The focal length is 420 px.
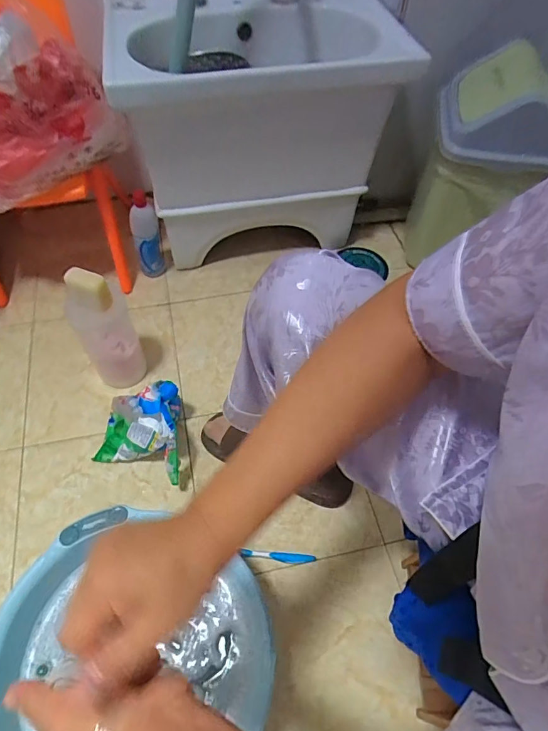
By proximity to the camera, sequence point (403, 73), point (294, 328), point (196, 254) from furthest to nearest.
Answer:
point (196, 254) → point (403, 73) → point (294, 328)

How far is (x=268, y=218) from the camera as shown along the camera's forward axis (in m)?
0.99

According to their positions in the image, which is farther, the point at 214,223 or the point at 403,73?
the point at 214,223

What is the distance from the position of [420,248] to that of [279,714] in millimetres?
957

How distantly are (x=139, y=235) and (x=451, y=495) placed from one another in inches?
32.59

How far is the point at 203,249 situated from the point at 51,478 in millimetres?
624

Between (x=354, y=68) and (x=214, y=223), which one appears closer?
(x=354, y=68)

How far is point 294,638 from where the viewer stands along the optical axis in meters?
0.65

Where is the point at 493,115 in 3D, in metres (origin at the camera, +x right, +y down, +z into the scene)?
(0.358, -0.406, 0.720)

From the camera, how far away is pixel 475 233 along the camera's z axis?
26.1 cm

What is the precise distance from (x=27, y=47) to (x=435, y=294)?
2.480ft

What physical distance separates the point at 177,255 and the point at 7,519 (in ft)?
2.23

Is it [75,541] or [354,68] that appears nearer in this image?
[75,541]

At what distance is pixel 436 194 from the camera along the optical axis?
0.85 m

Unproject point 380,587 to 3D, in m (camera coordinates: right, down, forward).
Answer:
(0.176, 0.371, 0.697)

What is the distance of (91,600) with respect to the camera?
0.764ft

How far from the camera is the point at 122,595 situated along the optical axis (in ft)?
0.78

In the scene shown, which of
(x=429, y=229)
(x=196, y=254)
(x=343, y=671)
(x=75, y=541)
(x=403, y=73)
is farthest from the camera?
(x=196, y=254)

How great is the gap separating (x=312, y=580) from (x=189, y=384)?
44.8 centimetres

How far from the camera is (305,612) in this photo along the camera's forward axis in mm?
671

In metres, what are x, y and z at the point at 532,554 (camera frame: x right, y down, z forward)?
(0.150, 0.110, 0.246)

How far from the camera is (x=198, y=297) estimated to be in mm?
1035

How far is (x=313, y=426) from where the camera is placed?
0.29m
